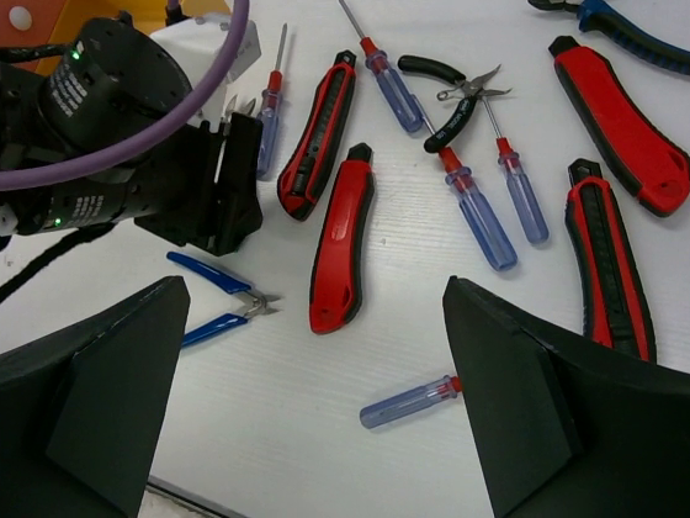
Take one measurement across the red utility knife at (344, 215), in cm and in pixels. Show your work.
Real size ≈ 15.3 cm
Edge pixels: (331, 331), (352, 147)
Apparent size = sqrt((352 - 331)^2 + (331 - 147)^2) = 185 px
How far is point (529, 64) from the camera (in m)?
0.383
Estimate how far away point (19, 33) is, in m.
0.470
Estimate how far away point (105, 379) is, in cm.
9.4
